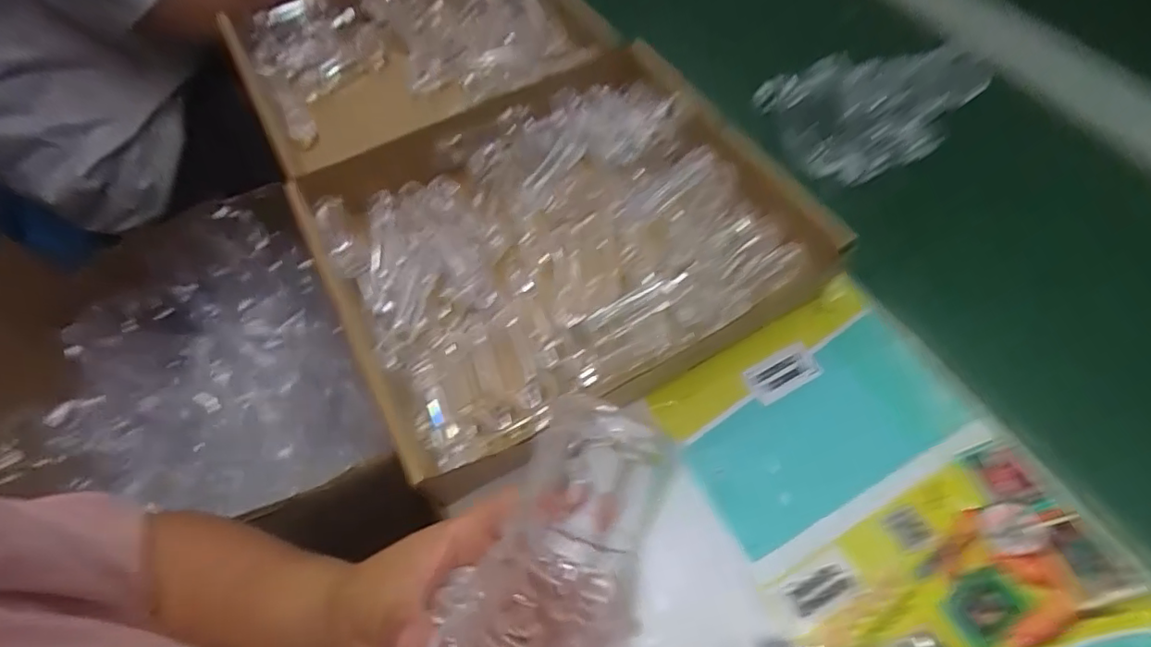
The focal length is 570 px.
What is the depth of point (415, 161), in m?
0.40
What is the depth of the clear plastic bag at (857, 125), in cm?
49.3
